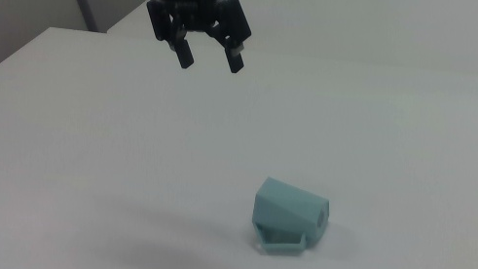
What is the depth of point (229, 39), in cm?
75.3
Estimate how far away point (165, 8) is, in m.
0.786
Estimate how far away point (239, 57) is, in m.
0.772
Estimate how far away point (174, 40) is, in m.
0.807
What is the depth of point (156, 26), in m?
0.813
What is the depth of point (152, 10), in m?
0.799
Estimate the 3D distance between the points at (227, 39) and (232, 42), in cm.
0.8
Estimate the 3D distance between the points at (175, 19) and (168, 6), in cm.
2.1
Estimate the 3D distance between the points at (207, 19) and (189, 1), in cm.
3.3
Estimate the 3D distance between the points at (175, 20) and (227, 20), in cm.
8.5
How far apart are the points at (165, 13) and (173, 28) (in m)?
0.038
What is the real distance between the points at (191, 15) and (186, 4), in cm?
1.8
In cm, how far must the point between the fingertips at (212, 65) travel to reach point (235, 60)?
5.3
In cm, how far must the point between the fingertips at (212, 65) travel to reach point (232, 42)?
7.0
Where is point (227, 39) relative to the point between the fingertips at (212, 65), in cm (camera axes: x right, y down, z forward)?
2.6, -3.1, -6.0
